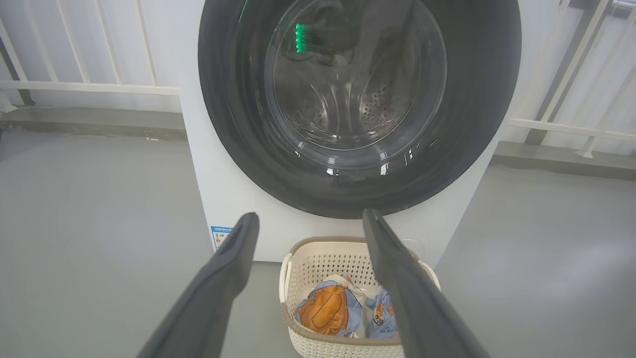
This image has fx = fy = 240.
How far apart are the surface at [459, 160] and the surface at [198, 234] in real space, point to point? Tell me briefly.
Looks like 72.0 cm.
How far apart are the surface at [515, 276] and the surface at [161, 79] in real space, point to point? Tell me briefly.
Looks like 174.9 cm.
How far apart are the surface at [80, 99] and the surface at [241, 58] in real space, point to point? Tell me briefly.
Looks like 167.4 cm.
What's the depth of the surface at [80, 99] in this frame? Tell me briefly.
Close to 138.1 cm.
